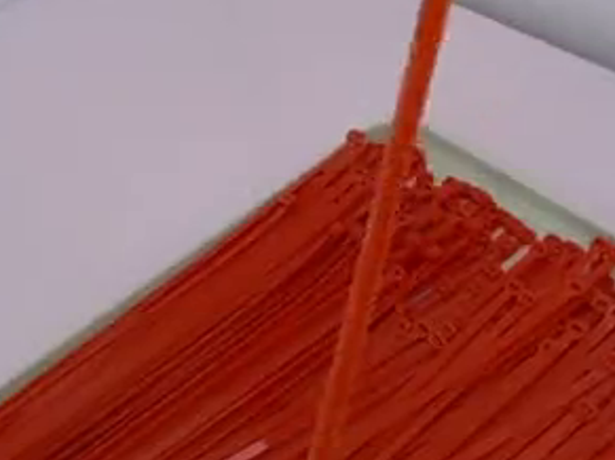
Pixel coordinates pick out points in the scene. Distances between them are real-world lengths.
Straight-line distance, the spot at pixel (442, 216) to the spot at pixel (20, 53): 41.9 cm.
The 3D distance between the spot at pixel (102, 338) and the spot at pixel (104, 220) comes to 10.2 cm.
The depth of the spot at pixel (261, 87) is 60.5 cm.
